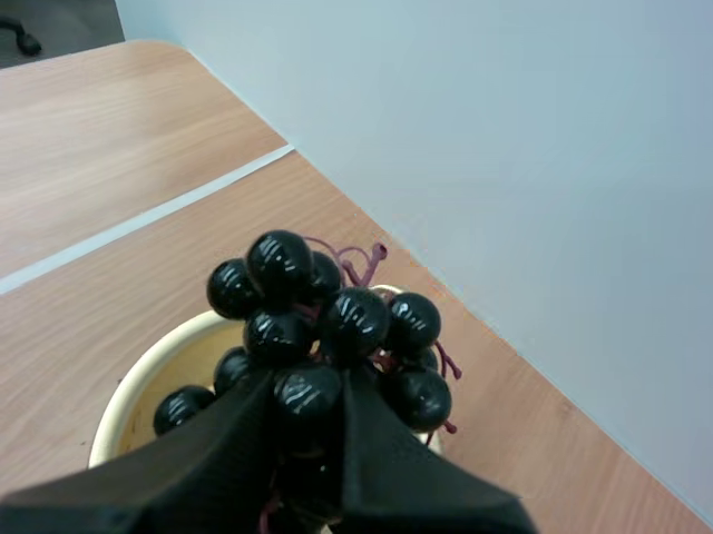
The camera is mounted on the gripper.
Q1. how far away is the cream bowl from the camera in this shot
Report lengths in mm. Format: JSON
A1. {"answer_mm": 228}

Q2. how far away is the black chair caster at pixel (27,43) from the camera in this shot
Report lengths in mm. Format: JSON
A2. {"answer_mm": 1436}

